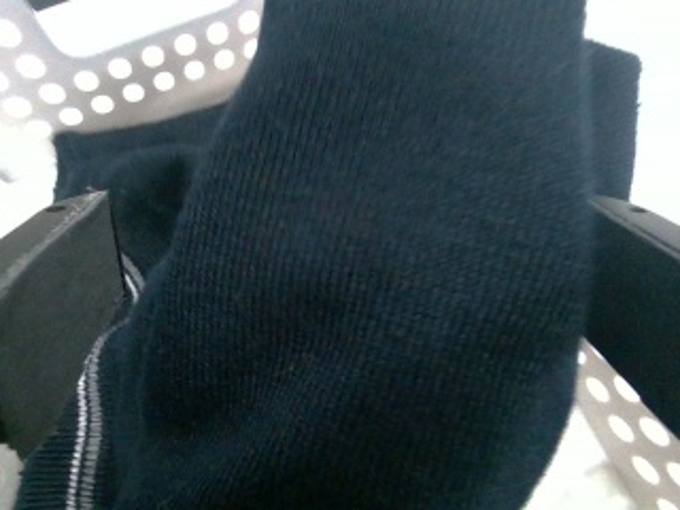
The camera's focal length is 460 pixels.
Estimate the distance between the camera and pixel column 217, row 73. Use inches.
Answer:
It's 8.4 inches away.
which of pixel column 69, row 309 and pixel column 117, row 134 does the camera see from farther away
Answer:
Pixel column 117, row 134 is the more distant one.
Of the two, pixel column 621, row 222 and pixel column 11, row 128, which one is farther back?
Answer:
Pixel column 11, row 128, it's more distant.
What distance separates pixel column 11, row 128 from pixel column 88, row 215, in inches?
Answer:
Straight line: 6.0 inches.
How far does pixel column 117, row 134 sit from pixel column 69, row 309, in inches?
Answer:
Estimated: 6.3 inches.
Give the depth of pixel column 88, row 215 relative to the camera. Use inches.
Answer:
Pixel column 88, row 215 sits about 3.1 inches away.
